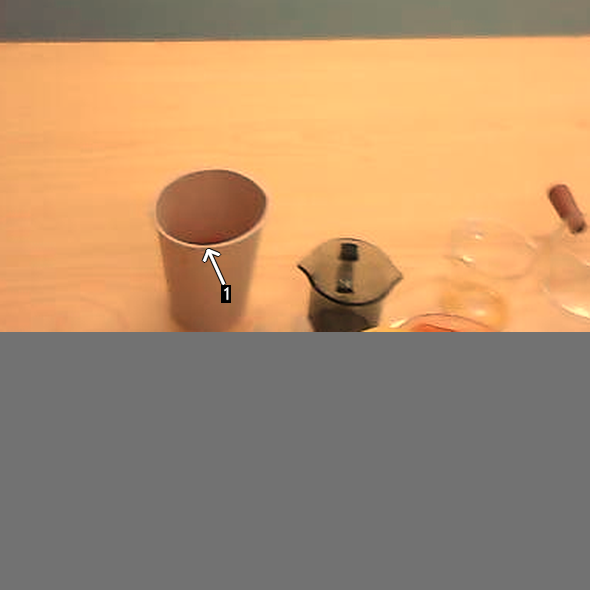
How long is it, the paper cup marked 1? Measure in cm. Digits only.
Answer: 10.8
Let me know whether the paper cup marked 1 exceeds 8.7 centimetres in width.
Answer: No
